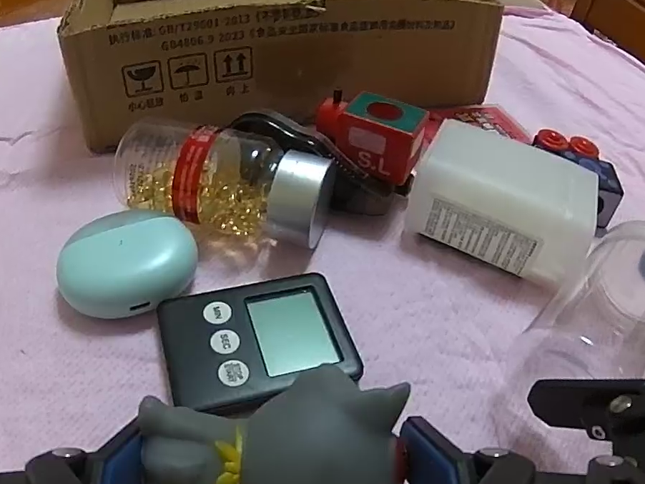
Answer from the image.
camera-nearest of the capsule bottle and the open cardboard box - the capsule bottle
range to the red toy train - 23cm
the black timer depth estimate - 19cm
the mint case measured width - 6cm
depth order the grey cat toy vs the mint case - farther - the mint case
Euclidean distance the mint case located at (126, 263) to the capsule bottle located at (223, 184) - 5cm
